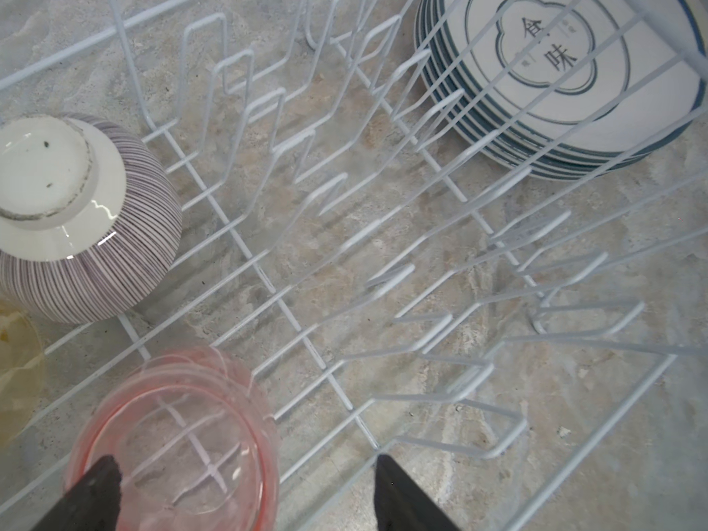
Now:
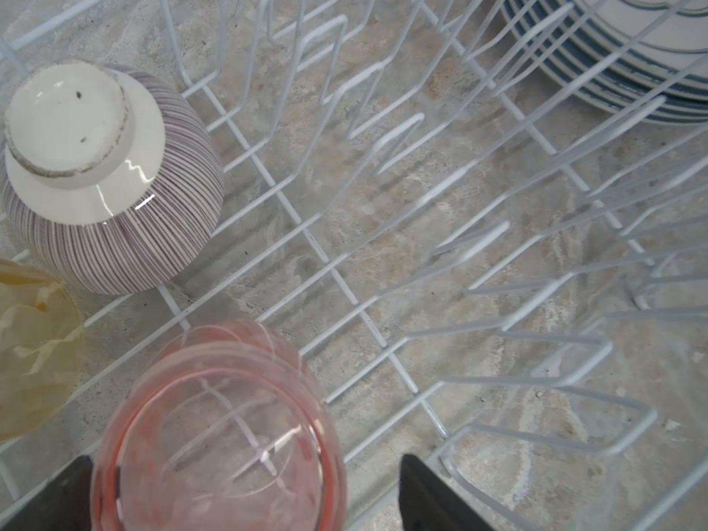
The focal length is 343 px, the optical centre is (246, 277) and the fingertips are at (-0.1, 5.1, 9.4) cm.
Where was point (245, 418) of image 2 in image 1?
[199, 436]
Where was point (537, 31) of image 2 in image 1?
[446, 101]
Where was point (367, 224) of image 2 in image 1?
[312, 258]
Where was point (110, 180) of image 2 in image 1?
[75, 221]
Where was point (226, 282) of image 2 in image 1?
[184, 310]
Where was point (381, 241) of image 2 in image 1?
[324, 272]
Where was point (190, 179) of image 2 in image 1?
[149, 220]
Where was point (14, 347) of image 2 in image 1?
out of view
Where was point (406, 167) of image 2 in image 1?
[346, 208]
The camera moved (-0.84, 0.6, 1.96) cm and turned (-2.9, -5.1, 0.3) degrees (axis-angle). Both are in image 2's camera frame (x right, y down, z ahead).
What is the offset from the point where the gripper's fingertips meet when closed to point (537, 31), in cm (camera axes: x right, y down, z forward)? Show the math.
Match in image 1: (446, 101)
Lens distortion: small
Corrected for the turn = (446, 101) rotated by (2.9, 5.1, -0.3) degrees = (495, 66)
Shift in x = 495 − 537 = -42 px
Pixels from centre = 495 − 246 = 249 px
Depth = (focal length × move right − pixels from centre × move ahead) / shift = (343 × (-0.84) − 249 × 1.96) / (-42) = (-288.12 − 488.04) / (-42) = -776.16 / (-42) = 18.5 cm
Right of the camera ≈ 15.7 cm
Down from the camera ≈ -12.5 cm
Offset = (right, down, depth) − fingertips = (15.7, -12.5, 18.5) − (-0.1, 5.1, 9.4) = (15.8, -17.6, 9.1) cm
If I closed now, would that point be between the fingertips? no
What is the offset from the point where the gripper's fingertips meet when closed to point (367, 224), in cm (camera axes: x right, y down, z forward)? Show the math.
Match in image 1: (312, 258)
Lens distortion: small
Corrected for the turn = (312, 258) rotated by (2.9, 5.1, -0.3) degrees = (345, 239)
Shift in x = 345 − 367 = -22 px
Pixels from centre = 345 − 246 = 99 px
Depth = (focal length × move right − pixels from centre × move ahead) / shift = (343 × (-0.84) − 99 × 1.96) / (-22) = (-288.12 − 194.04) / (-22) = -482.16 / (-22) = 21.9 cm
Right of the camera ≈ 7.7 cm
Down from the camera ≈ -3.2 cm
Offset = (right, down, depth) − fingertips = (7.7, -3.2, 21.9) − (-0.1, 5.1, 9.4) = (7.8, -8.3, 12.5) cm
If I closed now, would that point be between the fingertips? no
